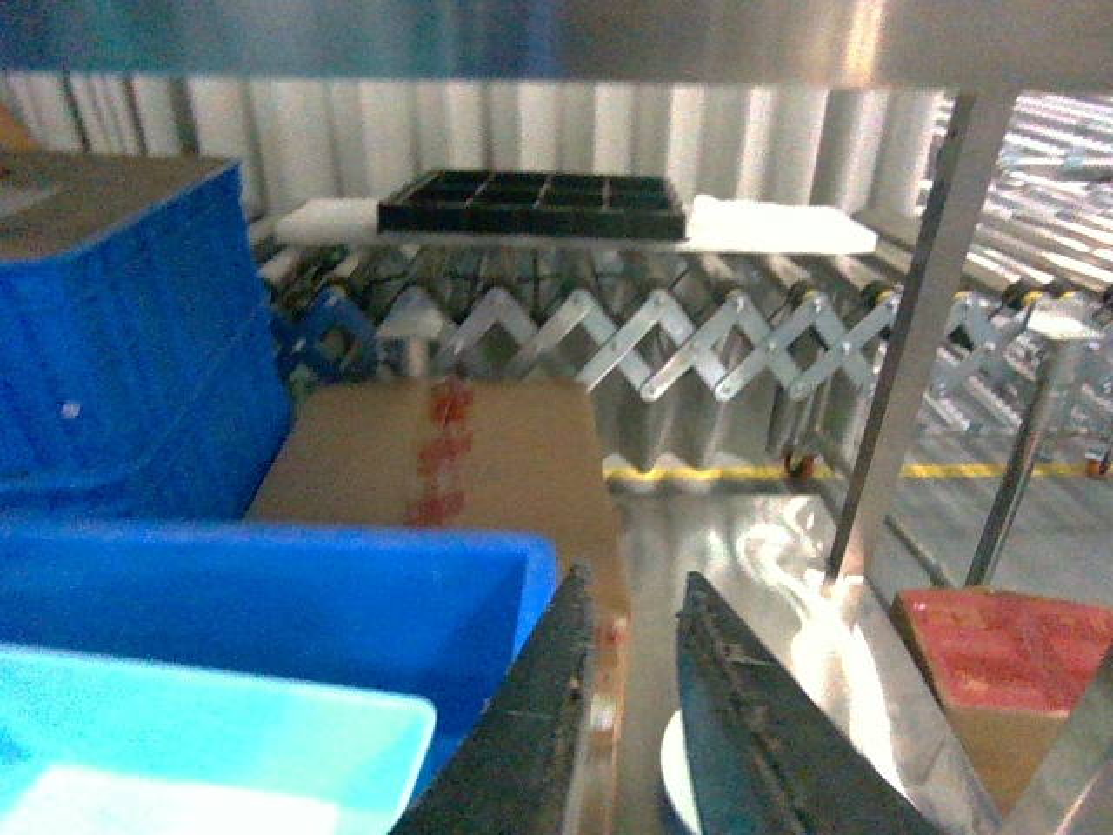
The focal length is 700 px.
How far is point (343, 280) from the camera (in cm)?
100.7
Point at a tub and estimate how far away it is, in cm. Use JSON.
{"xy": [193, 750], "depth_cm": 42.9}
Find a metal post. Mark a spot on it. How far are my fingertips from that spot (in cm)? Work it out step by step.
Where the fingertips would meet: pixel (629, 591), depth: about 10.1 cm
Metal post: pixel (905, 333), depth: about 74.4 cm
Ahead = object depth - fingertip depth = 74.4 - 10.1 = 64.3 cm
Right of the fingertips: about 35.1 cm
Down from the fingertips: about -12.9 cm
Straight-line distance = sqrt(ahead^2 + right^2 + down^2) = sqrt(64.3^2 + 35.1^2 + (-12.9)^2) = 74.4 cm
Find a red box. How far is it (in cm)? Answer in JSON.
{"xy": [1009, 646], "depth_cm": 88.3}
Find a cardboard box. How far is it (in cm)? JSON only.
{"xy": [454, 460], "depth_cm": 82.3}
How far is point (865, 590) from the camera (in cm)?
88.2
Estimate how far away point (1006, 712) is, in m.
0.802
